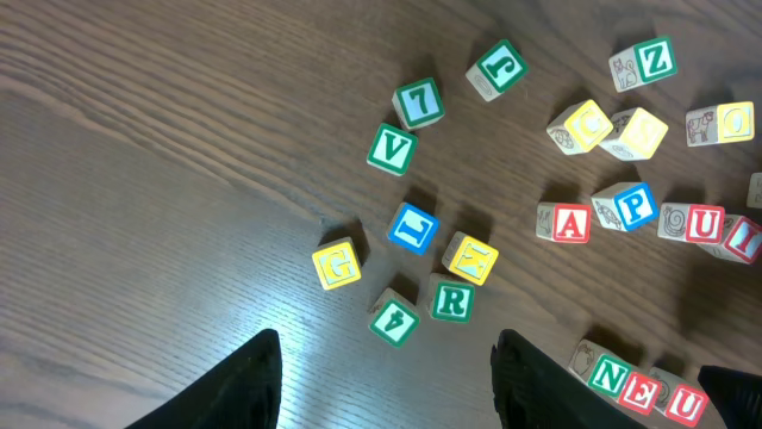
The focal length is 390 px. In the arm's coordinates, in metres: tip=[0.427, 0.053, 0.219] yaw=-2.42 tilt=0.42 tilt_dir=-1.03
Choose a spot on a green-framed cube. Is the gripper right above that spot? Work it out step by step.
Green-framed cube: pixel (417, 100)
Going straight down, the gripper lands at: (360, 242)
Gap right in the picture ~ 0.040 m
Gap up in the picture ~ 0.109 m
Picture right, in the arm's axes = (cos(yaw), sin(yaw)) = (cos(-2.42), sin(-2.42)) = (-0.751, -0.661)
Picture up, in the arm's axes = (-sin(yaw), cos(yaw)) = (0.661, -0.751)
Move = gap right * picture right + gap up * picture up = 0.040 * (-0.751, -0.661) + 0.109 * (0.661, -0.751) = (0.042, -0.108) m
Goal = tip + move = (0.427, 0.053) + (0.042, -0.108) = (0.469, -0.055) m
Length of the move = sqrt(0.042**2 + (-0.108)**2) = 0.116 m
Lined up (within 0.02 m)? 0.116 >= 0.02, so no
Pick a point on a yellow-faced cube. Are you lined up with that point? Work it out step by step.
Yellow-faced cube: pixel (335, 256)
Going straight down, the gripper lands at: (360, 242)
Gap right in the picture ~ -0.019 m
Gap up in the picture ~ -0.007 m
Picture right, in the arm's axes = (cos(yaw), sin(yaw)) = (cos(-2.42), sin(-2.42)) = (-0.751, -0.661)
Picture up, in the arm's axes = (-sin(yaw), cos(yaw)) = (0.661, -0.751)
Move = gap right * picture right + gap up * picture up = -0.019 * (-0.751, -0.661) + (-0.007) * (0.661, -0.751) = (0.010, 0.018) m
Goal = tip + move = (0.427, 0.053) + (0.010, 0.018) = (0.437, 0.071) m
Length of the move = sqrt(0.010**2 + 0.018**2) = 0.021 m
Lined up (within 0.02 m)? 0.021 >= 0.02, so no
